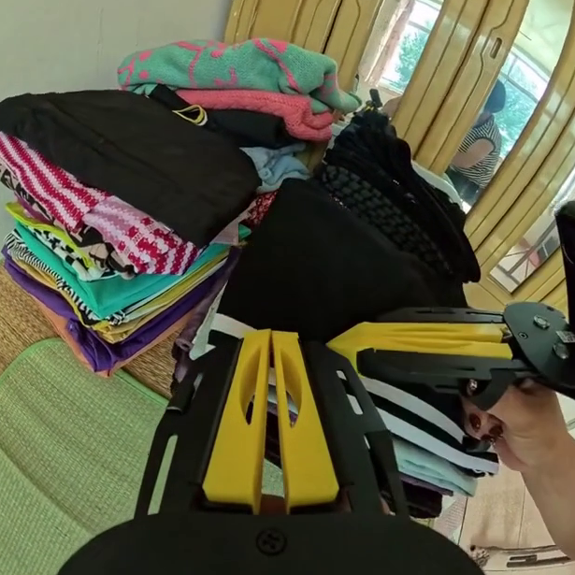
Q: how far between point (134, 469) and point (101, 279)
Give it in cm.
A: 25.4
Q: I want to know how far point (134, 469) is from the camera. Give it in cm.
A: 25.3
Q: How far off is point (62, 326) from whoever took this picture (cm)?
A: 31.1
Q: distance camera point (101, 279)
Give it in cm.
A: 26.7
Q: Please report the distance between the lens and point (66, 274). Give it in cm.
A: 26.3
